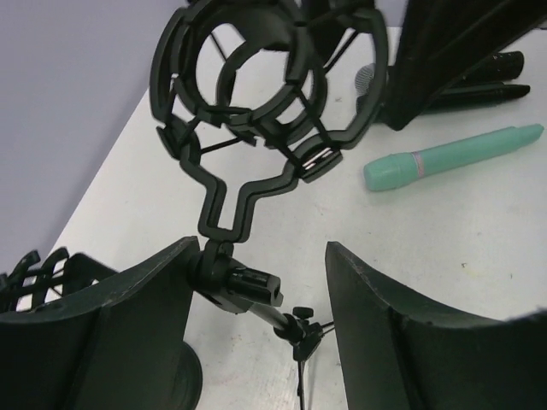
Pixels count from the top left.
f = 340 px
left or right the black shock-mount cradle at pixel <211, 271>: left
